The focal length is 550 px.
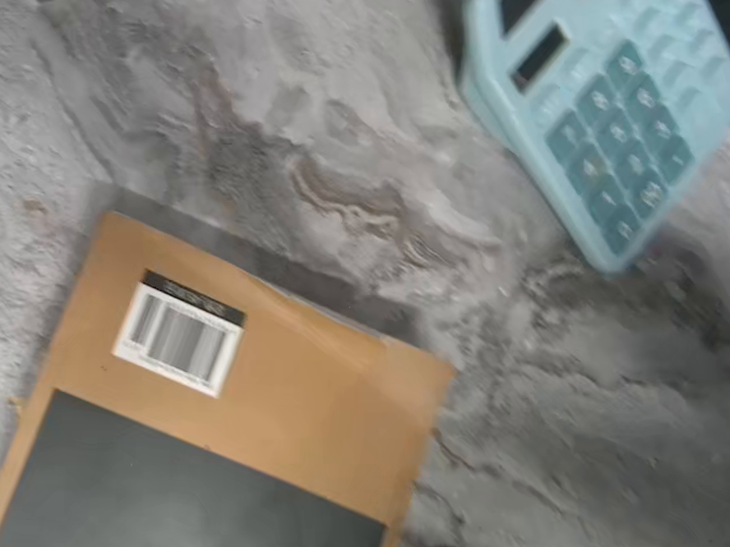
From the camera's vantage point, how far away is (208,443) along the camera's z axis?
19.9 cm

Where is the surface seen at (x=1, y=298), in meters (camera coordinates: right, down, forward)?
(-0.132, 0.008, 0.175)

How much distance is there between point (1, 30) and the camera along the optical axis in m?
0.18

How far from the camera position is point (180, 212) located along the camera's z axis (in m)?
0.21

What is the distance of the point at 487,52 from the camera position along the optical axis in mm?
239

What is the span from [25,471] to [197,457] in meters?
0.06

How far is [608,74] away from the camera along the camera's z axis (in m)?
0.27

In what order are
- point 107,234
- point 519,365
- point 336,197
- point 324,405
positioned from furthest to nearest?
point 519,365
point 336,197
point 324,405
point 107,234

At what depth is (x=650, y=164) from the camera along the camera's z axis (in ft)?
0.95

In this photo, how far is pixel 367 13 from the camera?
0.25 meters

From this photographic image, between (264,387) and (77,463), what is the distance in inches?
2.87

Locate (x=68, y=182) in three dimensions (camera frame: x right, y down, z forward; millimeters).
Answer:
(-111, -33, 188)

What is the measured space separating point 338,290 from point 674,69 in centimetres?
17.9

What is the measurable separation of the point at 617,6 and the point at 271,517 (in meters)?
0.24

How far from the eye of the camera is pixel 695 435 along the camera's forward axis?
1.054 feet

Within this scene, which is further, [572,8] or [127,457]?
[572,8]

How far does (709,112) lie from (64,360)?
11.95 inches

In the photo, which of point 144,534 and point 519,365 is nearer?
point 144,534

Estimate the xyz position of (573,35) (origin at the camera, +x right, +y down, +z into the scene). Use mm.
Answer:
(79, -91, 259)

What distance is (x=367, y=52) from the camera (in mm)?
248

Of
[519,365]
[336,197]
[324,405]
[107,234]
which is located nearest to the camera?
[107,234]

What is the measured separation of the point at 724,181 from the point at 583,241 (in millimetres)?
100
